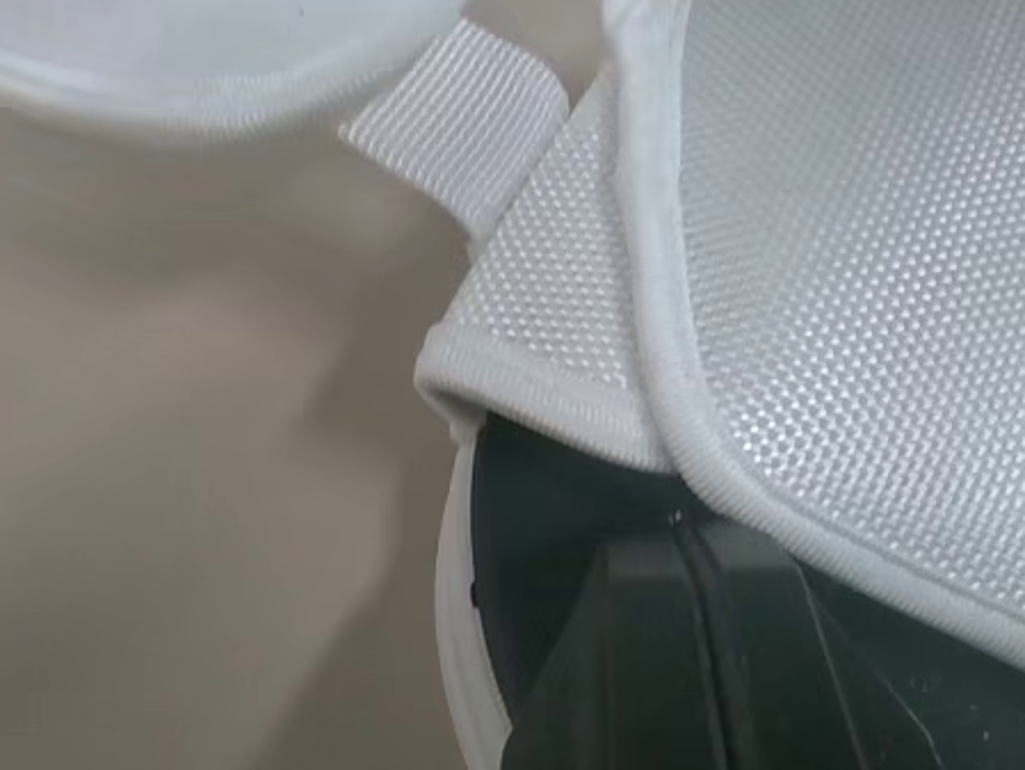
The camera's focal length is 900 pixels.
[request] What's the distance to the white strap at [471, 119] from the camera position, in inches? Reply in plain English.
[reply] From the lens, the white strap at [471, 119] is about 4.2 inches away.
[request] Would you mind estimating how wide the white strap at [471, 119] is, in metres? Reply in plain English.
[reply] To grasp the white strap at [471, 119], the gripper must open about 0.018 metres.
